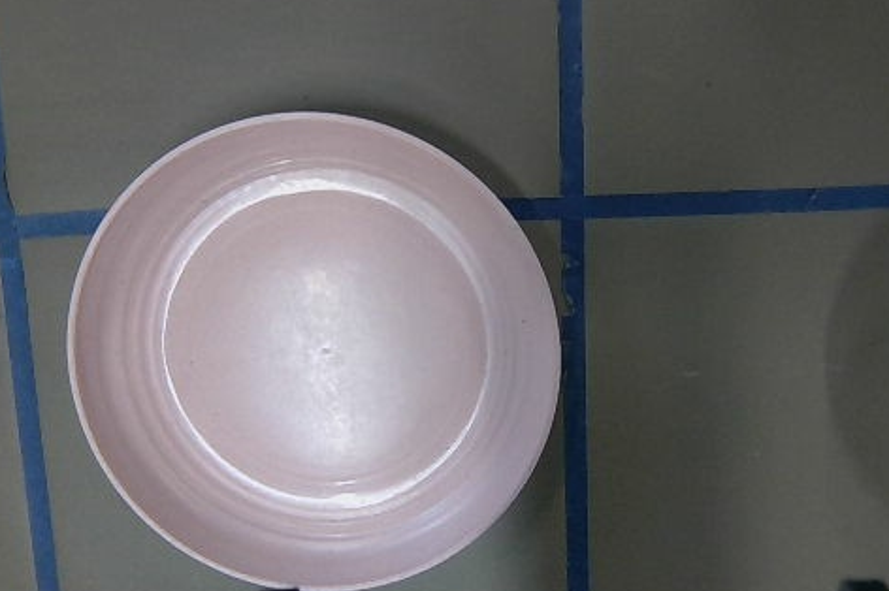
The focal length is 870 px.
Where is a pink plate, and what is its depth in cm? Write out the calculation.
Position in the image: (313, 330)
Edges: (68, 351), (558, 351)
Span in the image = 558 - 68 = 490 px
Real span ≈ 20.7 cm
Depth = focal length × real span / span in the image = 870 × 20.7 / 490 = 36.8 cm
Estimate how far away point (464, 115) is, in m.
0.368
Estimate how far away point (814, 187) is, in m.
0.371
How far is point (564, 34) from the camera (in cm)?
36.1
